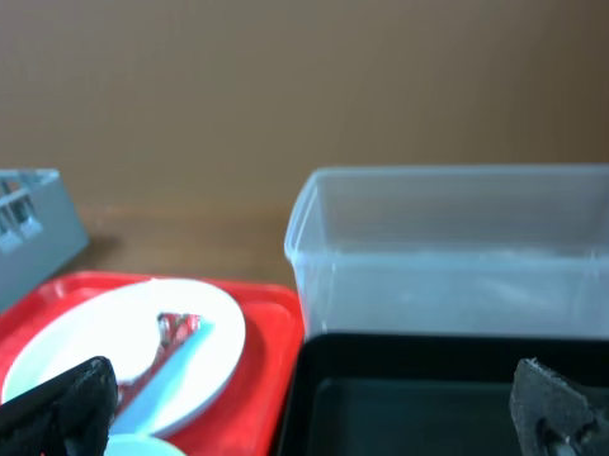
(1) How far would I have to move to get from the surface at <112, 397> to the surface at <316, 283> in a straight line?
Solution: Straight line: 21.1 centimeters.
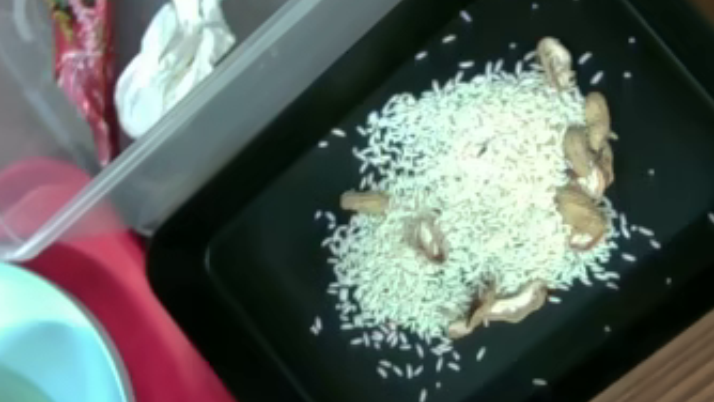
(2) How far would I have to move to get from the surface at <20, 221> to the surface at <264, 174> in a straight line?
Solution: Straight line: 10.8 centimeters.
